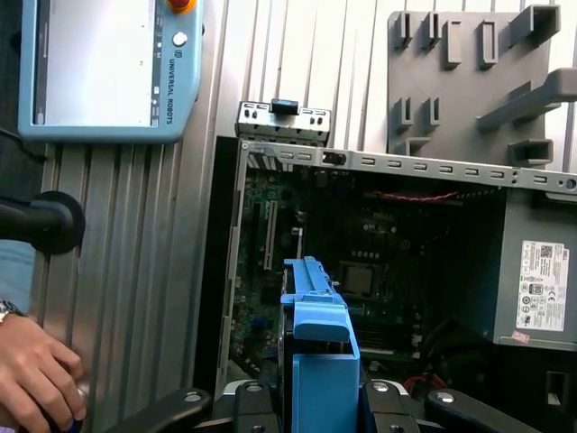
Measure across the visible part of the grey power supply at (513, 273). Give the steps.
Real span ≈ 13.6 cm
Endpoints: (508, 344), (520, 191)
Span in pixels = √((520 - 508)² + (344 - 191)²) = 153 px
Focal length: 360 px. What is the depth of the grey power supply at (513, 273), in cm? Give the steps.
Depth = focal length × real span / span in pixels = 360 × 13.6 / 153 = 32.0 cm
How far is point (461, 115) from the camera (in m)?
0.465
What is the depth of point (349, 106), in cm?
47.3
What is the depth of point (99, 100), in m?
0.439
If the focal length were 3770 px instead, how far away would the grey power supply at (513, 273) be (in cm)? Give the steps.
Depth = focal length × real span / span in pixels = 3770 × 13.6 / 153 = 335.1 cm
